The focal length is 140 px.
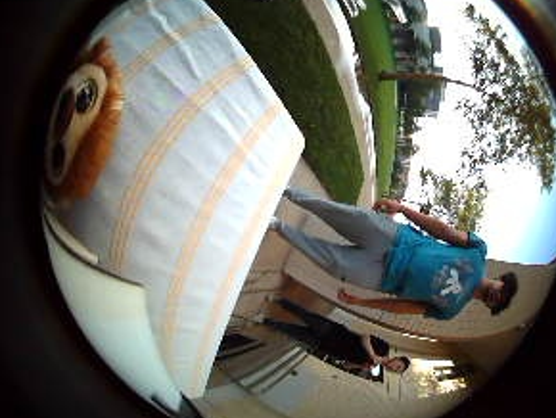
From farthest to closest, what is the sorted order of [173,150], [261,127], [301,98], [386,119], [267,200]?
1. [386,119]
2. [301,98]
3. [267,200]
4. [261,127]
5. [173,150]

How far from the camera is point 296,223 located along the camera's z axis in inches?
63.47

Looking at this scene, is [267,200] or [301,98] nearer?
[267,200]

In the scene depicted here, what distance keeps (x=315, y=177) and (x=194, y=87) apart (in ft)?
5.502

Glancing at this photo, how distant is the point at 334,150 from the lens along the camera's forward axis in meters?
1.802

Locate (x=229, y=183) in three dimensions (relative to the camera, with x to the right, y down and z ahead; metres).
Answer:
(-0.050, -0.025, 0.143)

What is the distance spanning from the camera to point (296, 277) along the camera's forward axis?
5.126 feet

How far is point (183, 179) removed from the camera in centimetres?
10.9

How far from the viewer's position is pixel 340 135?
180.7 cm

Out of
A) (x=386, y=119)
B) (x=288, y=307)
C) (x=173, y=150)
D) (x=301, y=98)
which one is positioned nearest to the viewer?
(x=173, y=150)

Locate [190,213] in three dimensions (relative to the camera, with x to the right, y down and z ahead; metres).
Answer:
(-0.079, 0.007, 0.123)

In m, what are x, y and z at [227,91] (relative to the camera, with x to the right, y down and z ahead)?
(-0.053, -0.106, 0.104)

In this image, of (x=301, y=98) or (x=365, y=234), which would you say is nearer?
(x=365, y=234)

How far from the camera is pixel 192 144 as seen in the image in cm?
10.5

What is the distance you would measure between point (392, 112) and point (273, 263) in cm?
587.3

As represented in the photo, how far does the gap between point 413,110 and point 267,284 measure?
6860 mm

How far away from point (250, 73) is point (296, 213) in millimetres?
1481

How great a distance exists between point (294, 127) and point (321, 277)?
1.531 meters

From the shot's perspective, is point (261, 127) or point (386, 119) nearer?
point (261, 127)

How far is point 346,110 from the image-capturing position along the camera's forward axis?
67.79 inches

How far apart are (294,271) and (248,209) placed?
160.8 cm

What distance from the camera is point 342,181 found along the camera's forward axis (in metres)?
2.274

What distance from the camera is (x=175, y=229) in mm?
116
